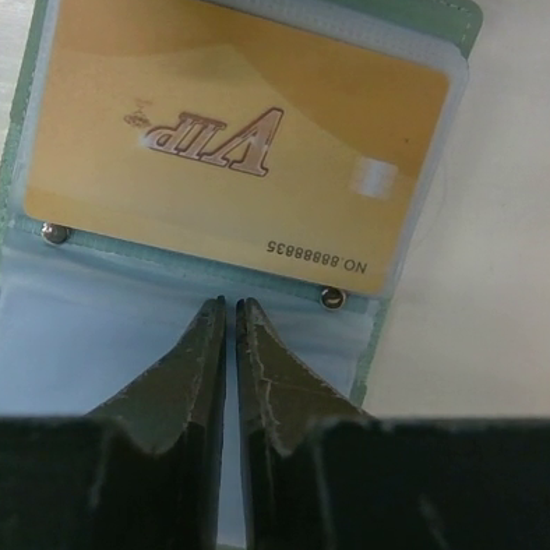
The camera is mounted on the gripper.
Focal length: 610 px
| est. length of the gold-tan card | 0.08m |
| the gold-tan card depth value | 0.14m |
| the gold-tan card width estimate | 0.05m |
